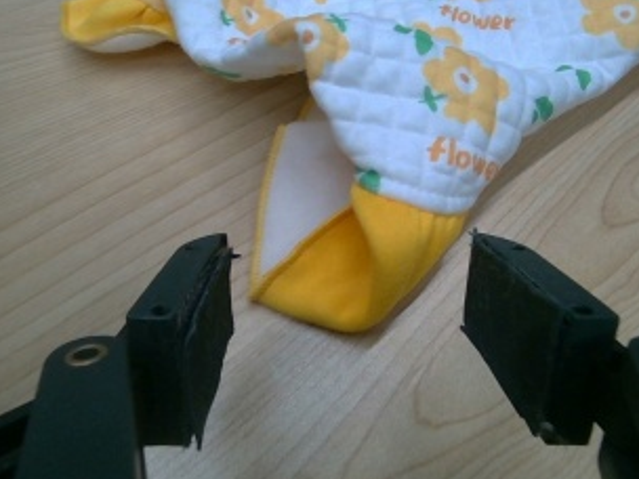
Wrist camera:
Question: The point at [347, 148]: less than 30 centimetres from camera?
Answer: Yes

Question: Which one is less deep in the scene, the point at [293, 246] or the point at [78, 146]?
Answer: point at [293, 246]

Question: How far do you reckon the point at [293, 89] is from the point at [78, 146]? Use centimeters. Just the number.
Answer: 8.8

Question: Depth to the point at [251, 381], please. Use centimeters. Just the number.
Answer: 12.9

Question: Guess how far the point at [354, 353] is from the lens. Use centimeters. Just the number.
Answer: 13.5

